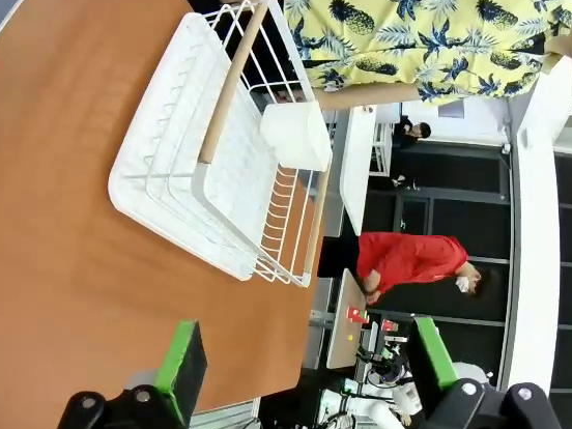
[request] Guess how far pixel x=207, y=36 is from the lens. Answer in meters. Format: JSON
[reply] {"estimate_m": 0.55}
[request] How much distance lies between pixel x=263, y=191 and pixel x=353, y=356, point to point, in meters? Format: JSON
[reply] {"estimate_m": 2.18}
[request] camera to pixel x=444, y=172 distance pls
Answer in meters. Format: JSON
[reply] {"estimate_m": 5.28}
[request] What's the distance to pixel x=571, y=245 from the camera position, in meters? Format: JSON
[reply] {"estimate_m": 3.91}
